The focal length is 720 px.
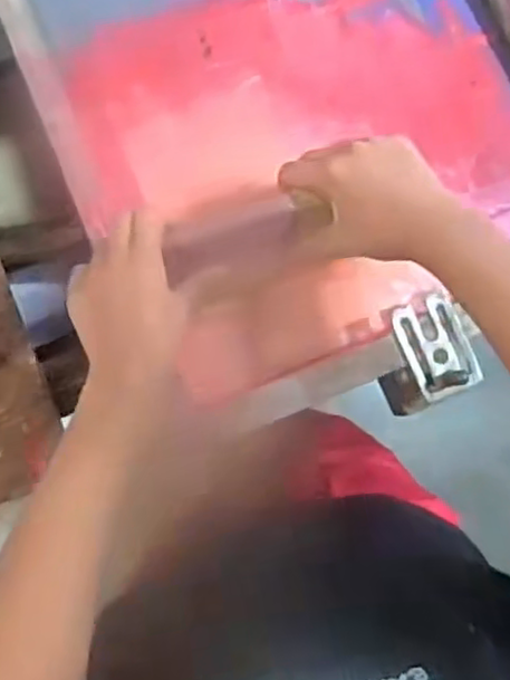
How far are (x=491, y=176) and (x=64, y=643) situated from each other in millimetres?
506

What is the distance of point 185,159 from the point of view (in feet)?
2.057

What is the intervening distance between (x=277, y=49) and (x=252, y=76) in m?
0.033

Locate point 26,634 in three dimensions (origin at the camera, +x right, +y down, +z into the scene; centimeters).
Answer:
(-13.0, 16.4, 41.1)

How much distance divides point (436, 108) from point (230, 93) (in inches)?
7.35

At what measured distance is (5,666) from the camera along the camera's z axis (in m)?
0.399

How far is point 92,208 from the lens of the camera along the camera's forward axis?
0.587 meters

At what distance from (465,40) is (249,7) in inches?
7.92

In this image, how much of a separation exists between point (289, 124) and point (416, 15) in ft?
0.522

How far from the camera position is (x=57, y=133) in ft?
1.928

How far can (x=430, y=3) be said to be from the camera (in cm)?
66.2

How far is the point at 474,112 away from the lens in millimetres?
657

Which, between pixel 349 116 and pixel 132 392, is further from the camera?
pixel 349 116

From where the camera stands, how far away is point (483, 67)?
661 millimetres

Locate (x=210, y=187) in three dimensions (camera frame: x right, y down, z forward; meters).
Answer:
(-0.041, -0.138, 0.630)

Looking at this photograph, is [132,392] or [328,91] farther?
[328,91]

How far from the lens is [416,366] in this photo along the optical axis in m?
0.595

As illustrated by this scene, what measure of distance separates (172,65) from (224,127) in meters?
0.075

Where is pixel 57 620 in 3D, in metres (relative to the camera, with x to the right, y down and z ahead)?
(-0.116, 0.161, 0.423)

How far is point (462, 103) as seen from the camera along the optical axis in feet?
2.154
